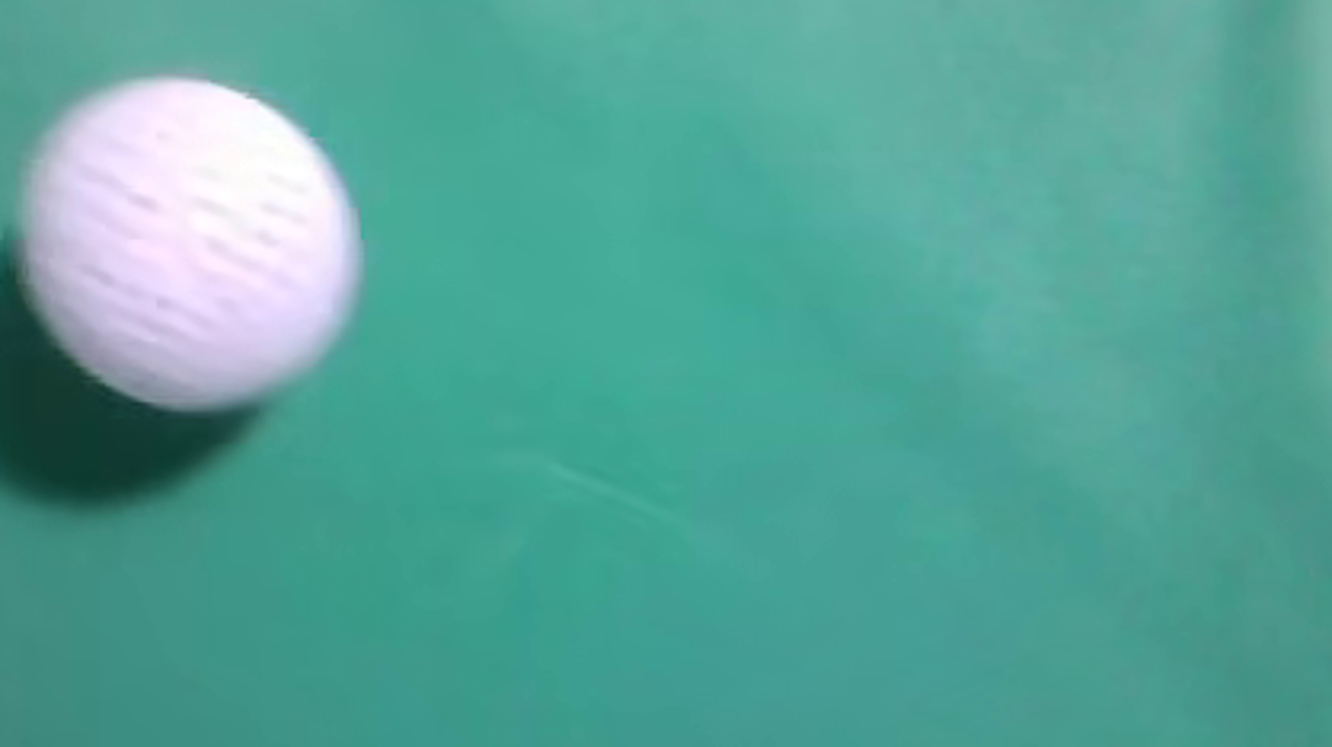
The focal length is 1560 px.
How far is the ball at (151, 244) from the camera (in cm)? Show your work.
True size ≈ 3.9 cm
Edge pixels: (20, 244), (359, 244)
Size in pixels = 359 − 20 = 339 px
Distance from the camera = focal length × true size / size in pixels = 1560 × 3.9 / 339 = 17.9 cm
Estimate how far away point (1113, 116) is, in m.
0.211
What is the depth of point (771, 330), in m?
0.216
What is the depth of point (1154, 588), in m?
0.218
